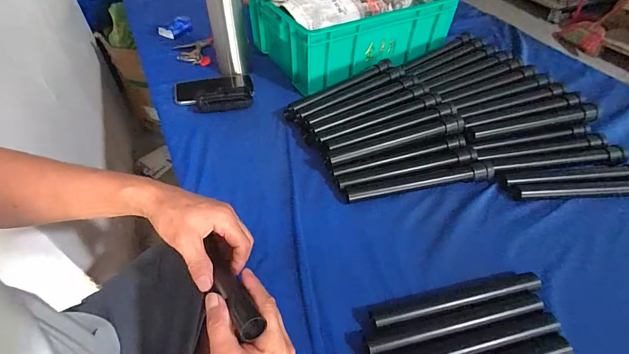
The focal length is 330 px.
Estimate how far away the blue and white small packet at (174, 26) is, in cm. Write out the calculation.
Endpoints: (159, 35), (190, 18)
Actual size ≈ 9.6 cm
Size in pixels = √((190 − 159)² + (35 − 18)²) = 35 px
Depth = focal length × actual size ÷ size in pixels = 330 × 9.6 ÷ 35 = 90.5 cm
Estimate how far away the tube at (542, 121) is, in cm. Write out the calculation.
Endpoints: (471, 130), (598, 111)
Actual size ≈ 23.5 cm
Size in pixels = √((598 − 471)² + (130 − 111)²) = 128 px
Depth = focal length × actual size ÷ size in pixels = 330 × 23.5 ÷ 128 = 60.6 cm
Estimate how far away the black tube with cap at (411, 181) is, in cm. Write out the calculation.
Endpoints: (345, 193), (494, 168)
Actual size ≈ 24.6 cm
Size in pixels = √((494 − 345)² + (193 − 168)²) = 151 px
Depth = focal length × actual size ÷ size in pixels = 330 × 24.6 ÷ 151 = 53.8 cm
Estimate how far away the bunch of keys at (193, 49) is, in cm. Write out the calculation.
Endpoints: (175, 46), (210, 46)
Actual size ≈ 8.7 cm
Size in pixels = 210 − 175 = 35 px
Depth = focal length × actual size ÷ size in pixels = 330 × 8.7 ÷ 35 = 82.0 cm
